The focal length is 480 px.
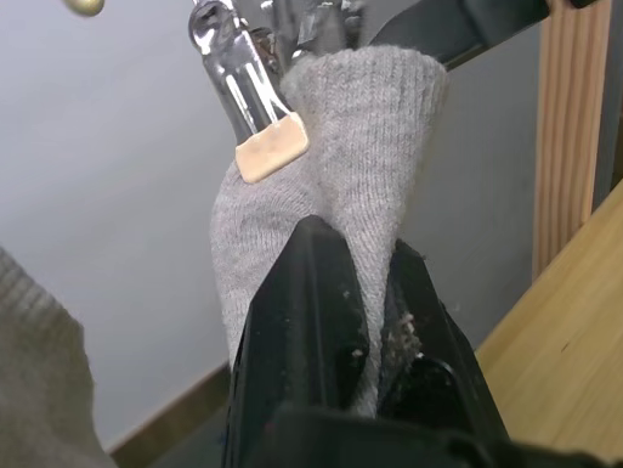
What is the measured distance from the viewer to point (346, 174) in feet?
0.263

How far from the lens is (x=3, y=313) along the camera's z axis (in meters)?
0.137

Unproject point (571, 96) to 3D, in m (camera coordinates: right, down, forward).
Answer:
(0.293, -0.155, 0.536)

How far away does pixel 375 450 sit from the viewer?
4.8 cm

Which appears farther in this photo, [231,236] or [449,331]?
[231,236]

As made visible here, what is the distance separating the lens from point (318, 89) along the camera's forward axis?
9.4 centimetres

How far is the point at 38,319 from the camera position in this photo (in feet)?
0.477

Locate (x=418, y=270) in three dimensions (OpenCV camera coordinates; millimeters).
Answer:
(16, 5, 72)

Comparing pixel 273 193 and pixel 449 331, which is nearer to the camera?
pixel 449 331

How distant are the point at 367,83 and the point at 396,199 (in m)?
0.022

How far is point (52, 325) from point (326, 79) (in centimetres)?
11.8

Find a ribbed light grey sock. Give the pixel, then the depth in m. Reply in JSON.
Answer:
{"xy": [367, 128], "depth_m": 0.080}

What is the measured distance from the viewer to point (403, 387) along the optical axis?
0.064 metres

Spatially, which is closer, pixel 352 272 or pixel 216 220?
pixel 352 272

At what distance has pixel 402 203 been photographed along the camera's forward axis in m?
0.076

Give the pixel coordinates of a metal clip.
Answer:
(239, 90)

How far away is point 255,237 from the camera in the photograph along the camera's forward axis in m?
0.110

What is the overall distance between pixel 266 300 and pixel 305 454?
0.025 m

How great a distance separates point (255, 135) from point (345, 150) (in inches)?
1.87
